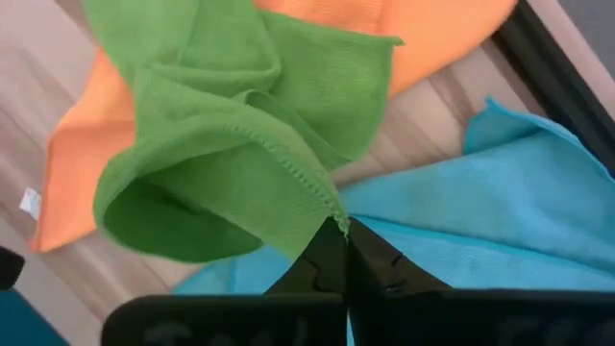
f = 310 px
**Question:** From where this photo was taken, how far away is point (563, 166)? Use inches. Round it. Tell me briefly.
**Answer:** About 8 in from the camera.

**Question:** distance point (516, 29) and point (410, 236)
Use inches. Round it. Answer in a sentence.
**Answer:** It's about 6 in.

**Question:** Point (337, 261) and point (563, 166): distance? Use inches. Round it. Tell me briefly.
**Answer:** About 8 in, straight-line.

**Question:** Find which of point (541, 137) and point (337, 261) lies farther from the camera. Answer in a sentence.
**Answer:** I'd go with point (541, 137).

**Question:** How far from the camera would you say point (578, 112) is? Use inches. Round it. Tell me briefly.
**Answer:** Approximately 8 in.

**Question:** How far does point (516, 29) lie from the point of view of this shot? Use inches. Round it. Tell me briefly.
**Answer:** Estimated at 8 in.

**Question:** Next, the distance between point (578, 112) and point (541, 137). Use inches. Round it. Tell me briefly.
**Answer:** 1 in

